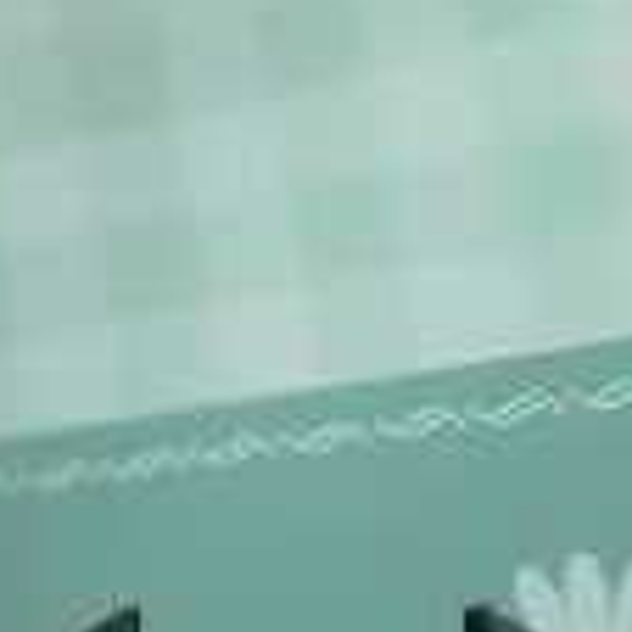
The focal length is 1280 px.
The range from the camera to the surface at [612, 349] is 46.2 centimetres.
Between the surface at [483, 629] and the surface at [220, 500], the one more in the foreground is the surface at [483, 629].
The camera sees the surface at [92, 590] at a depth of 48.2 centimetres.
The camera's distance to the surface at [198, 360] comes out to 49.3 centimetres.
The distance separating the surface at [92, 590] and the surface at [612, 349] is roughly 21.3 centimetres.
